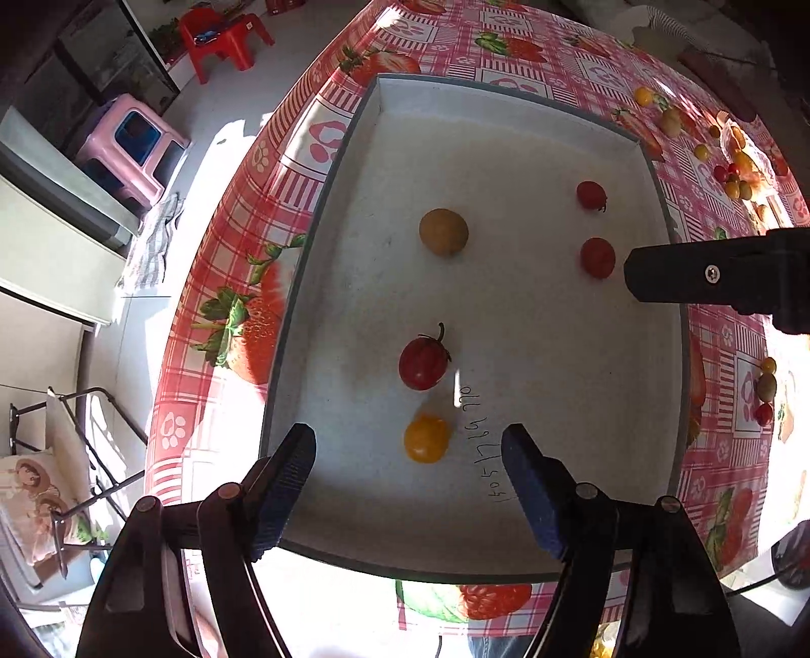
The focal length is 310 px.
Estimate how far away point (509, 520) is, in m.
0.137
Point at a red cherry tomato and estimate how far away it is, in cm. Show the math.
Pixel: (423, 359)
Opposite edges: (400, 376), (445, 349)
Size in pixels = √((445 - 400)² + (376 - 349)²) = 52 px
True size ≈ 2.3 cm
Depth = focal length × true size / size in pixels = 310 × 2.3 / 52 = 13.7 cm
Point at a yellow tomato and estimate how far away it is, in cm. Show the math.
Pixel: (429, 433)
Opposite edges: (404, 434), (448, 443)
Size in pixels = √((448 - 404)² + (443 - 434)²) = 45 px
True size ≈ 2.0 cm
Depth = focal length × true size / size in pixels = 310 × 2.0 / 45 = 13.8 cm
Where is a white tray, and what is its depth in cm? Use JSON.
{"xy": [555, 350], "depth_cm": 15.3}
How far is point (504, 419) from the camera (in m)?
0.147
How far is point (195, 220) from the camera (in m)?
0.825
